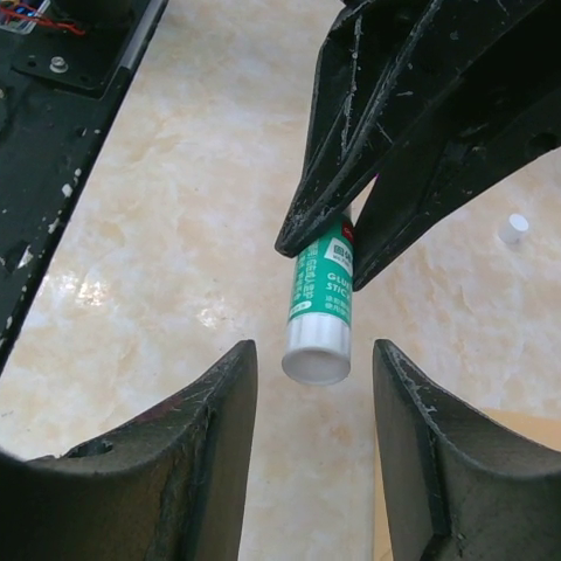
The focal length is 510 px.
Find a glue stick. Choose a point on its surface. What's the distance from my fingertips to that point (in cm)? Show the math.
Where the fingertips would meet: pixel (315, 353), depth ≈ 14.9 cm
Glue stick: pixel (316, 357), depth ≈ 13.8 cm
Forward = object depth - fingertip depth = 13.8 - 14.9 = -1.1 cm
Right of the fingertips ≈ 0.1 cm
Down from the fingertips ≈ -0.1 cm
Distance = √(forward² + right² + down²) = √((-1.1)² + 0.1² + (-0.1)²) = 1.1 cm
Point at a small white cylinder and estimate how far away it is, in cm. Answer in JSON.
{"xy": [516, 227], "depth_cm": 45.4}
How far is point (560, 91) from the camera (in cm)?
12.8
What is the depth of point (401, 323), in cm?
38.9
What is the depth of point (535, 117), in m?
0.14
